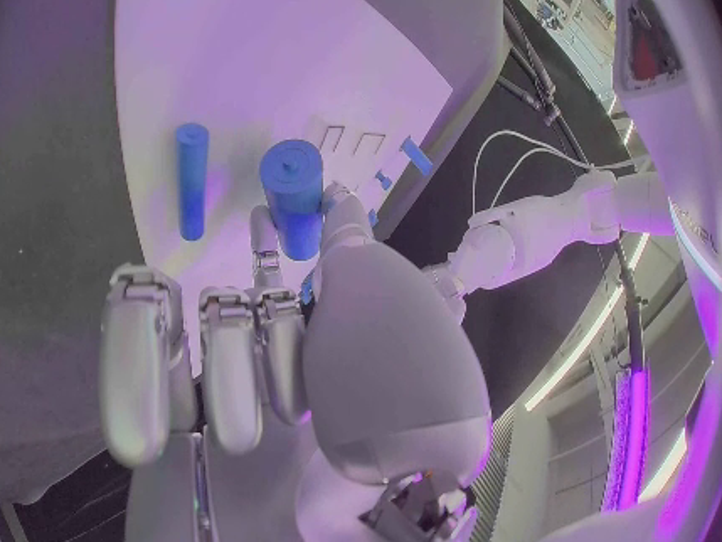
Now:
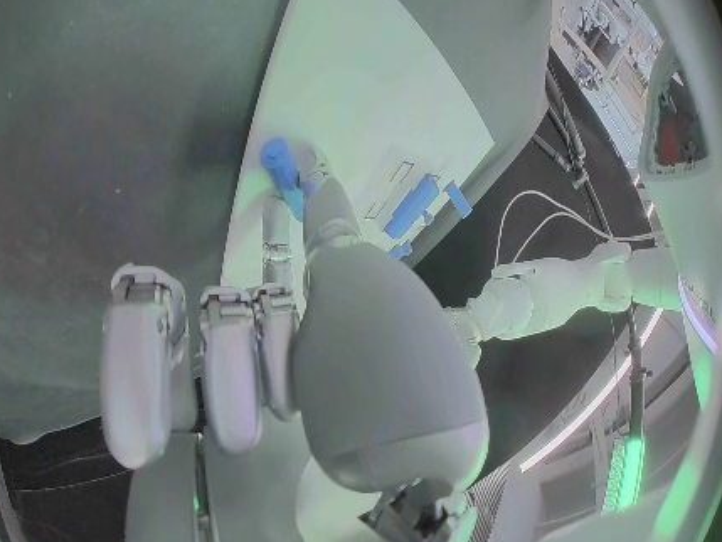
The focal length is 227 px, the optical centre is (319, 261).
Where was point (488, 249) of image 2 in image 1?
[463, 198]
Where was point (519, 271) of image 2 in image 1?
[497, 216]
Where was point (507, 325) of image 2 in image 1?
[490, 274]
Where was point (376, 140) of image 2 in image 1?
[294, 112]
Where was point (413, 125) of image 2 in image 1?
[339, 84]
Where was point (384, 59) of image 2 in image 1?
[275, 17]
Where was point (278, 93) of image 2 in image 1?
[149, 100]
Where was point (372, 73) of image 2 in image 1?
[263, 37]
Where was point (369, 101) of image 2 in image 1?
[270, 71]
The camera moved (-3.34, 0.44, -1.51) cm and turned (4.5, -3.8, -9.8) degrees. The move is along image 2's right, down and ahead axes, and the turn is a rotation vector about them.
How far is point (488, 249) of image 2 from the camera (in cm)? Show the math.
Same point in image 1: (463, 198)
Lens distortion: too large to triangulate
Depth ≈ 66.8 cm
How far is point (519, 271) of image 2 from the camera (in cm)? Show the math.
Same point in image 1: (497, 216)
Lens distortion: too large to triangulate
Depth ≈ 30.8 cm
